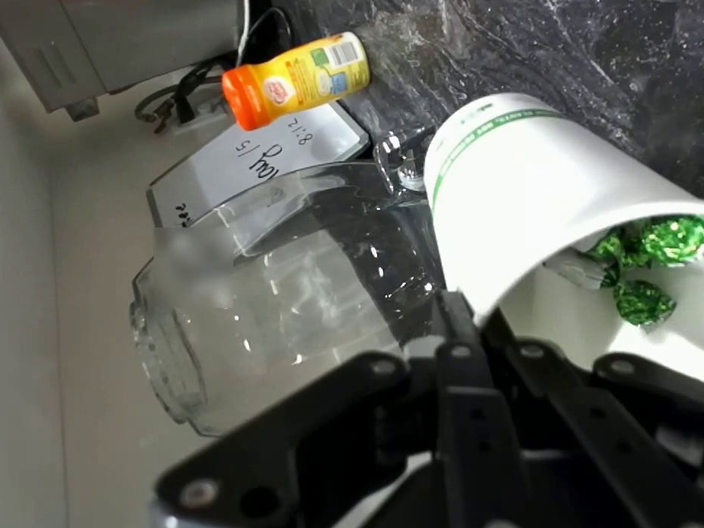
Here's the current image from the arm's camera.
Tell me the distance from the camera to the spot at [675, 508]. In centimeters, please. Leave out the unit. 7.2
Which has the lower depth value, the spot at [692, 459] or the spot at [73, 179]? spot at [692, 459]
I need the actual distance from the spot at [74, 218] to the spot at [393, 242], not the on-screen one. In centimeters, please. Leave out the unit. 73.7
